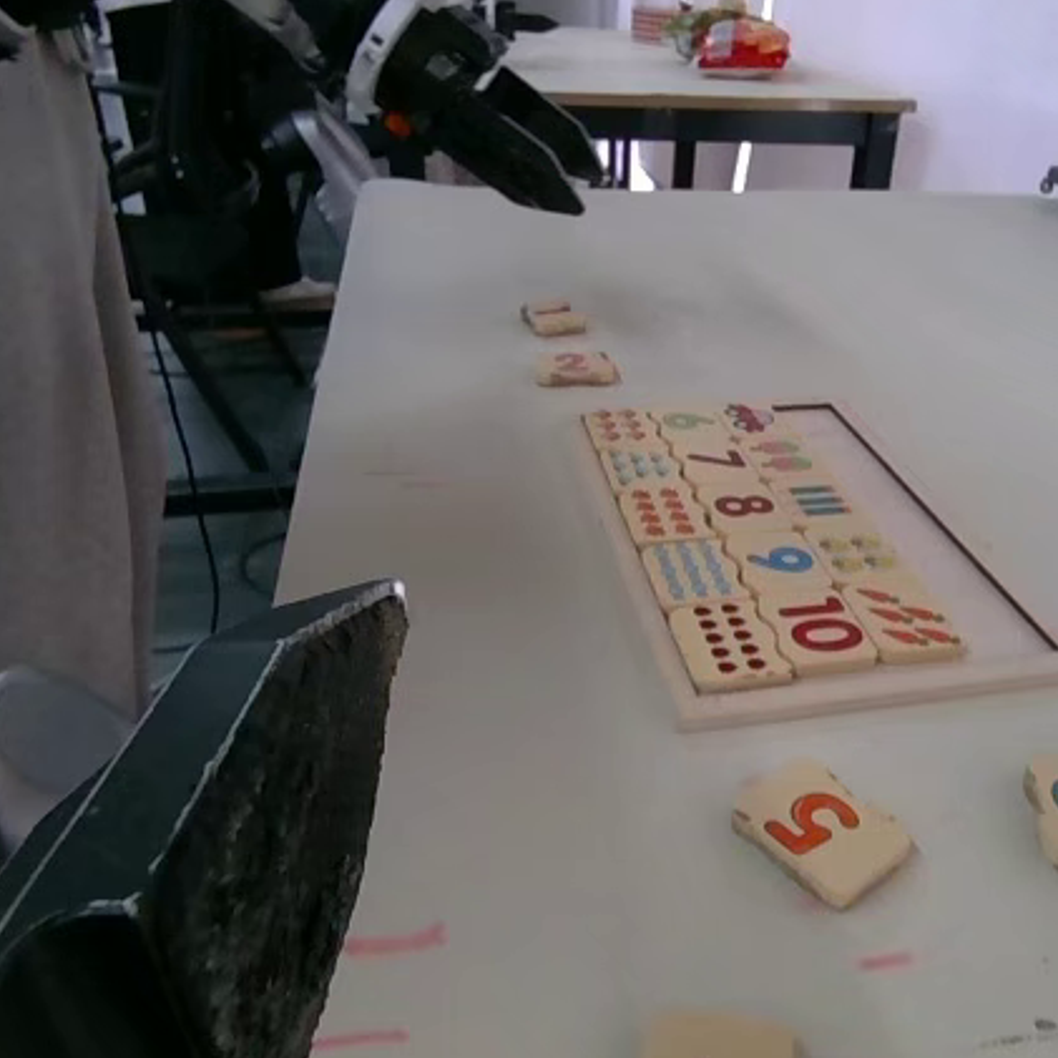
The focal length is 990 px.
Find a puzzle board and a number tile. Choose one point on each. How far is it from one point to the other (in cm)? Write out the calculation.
Puzzle board: pixel (838, 471), depth ≈ 37.9 cm
Number tile: pixel (828, 835), depth ≈ 21.8 cm
Gap in the image plane ≈ 10.0 cm
Depth gap = 37.9 - 21.8 = 16.1 cm
Straight-line distance = sqrt(gap in the image plane^2 + depth gap^2) = sqrt(10.0^2 + 16.1^2) = 19.0 cm
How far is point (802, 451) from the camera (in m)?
0.388
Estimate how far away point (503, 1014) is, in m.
0.184
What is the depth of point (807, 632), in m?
0.285
